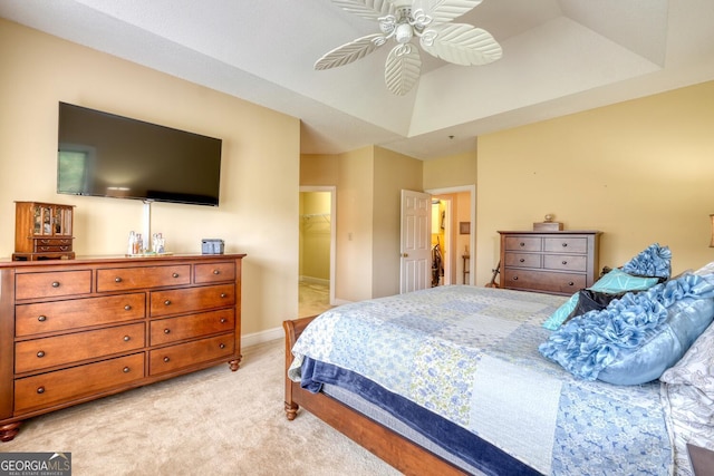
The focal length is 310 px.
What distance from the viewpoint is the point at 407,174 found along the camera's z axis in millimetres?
5484

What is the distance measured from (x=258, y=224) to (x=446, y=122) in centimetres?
266

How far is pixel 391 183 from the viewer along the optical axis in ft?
17.0

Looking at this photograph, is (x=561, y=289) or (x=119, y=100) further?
(x=561, y=289)

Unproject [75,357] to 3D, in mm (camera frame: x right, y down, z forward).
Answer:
(-1767, 749, 1941)

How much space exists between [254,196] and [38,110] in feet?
5.60

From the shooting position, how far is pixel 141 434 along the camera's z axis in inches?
71.2

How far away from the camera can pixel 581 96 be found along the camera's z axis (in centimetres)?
312

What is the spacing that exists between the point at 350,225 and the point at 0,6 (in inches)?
161

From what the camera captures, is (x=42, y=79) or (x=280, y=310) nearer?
(x=42, y=79)

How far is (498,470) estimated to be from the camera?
1055mm

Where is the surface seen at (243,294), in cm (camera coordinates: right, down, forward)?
(-121, 61, 331)

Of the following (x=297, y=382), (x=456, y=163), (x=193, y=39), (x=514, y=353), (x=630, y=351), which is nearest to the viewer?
(x=630, y=351)

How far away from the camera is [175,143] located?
8.66ft

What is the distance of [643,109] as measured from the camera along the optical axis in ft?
10.3

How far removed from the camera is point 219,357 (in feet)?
8.55

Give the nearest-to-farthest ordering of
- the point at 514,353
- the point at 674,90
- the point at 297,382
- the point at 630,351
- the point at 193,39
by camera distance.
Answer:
the point at 630,351 → the point at 514,353 → the point at 297,382 → the point at 193,39 → the point at 674,90

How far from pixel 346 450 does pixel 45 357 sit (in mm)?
1859

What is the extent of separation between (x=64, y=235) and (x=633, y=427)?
2.96 meters

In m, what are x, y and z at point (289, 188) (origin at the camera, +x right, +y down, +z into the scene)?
(-0.80, -0.58, 3.67)

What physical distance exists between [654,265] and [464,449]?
1.59 metres

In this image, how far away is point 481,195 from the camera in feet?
14.1

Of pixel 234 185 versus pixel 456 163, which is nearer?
pixel 234 185
